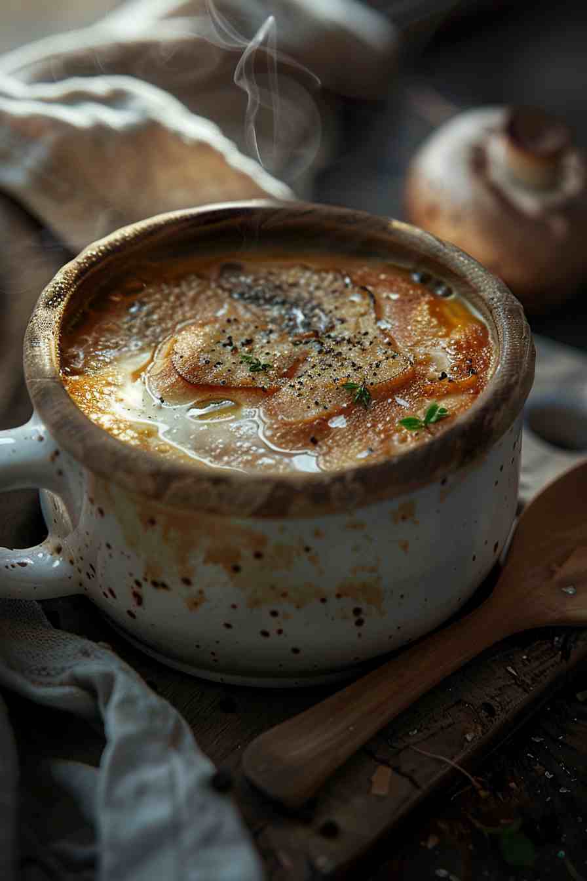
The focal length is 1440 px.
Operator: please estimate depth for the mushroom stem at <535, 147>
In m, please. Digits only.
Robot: 0.482
